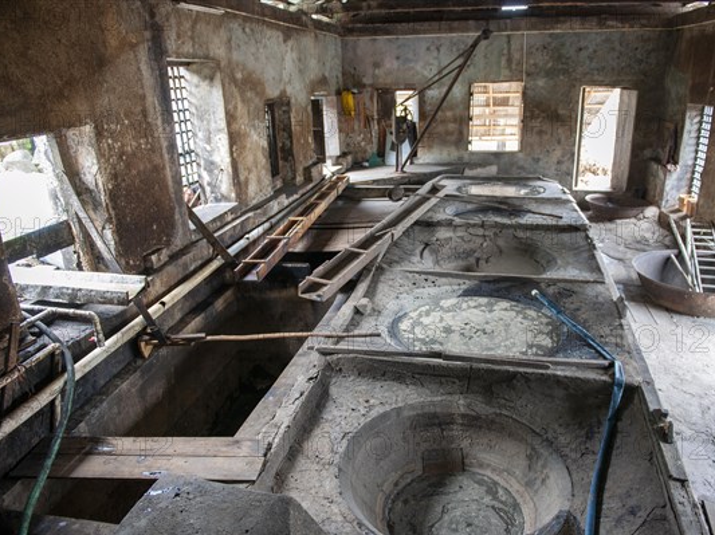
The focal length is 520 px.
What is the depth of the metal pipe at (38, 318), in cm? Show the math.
Opposite edges: (22, 322), (53, 319)
Actual size ≈ 25.2 cm
Size in pixels = √((53 − 22)² + (322 − 319)²) = 31 px
Depth = focal length × actual size ÷ size in pixels = 520 × 25.2 ÷ 31 = 422.7 cm
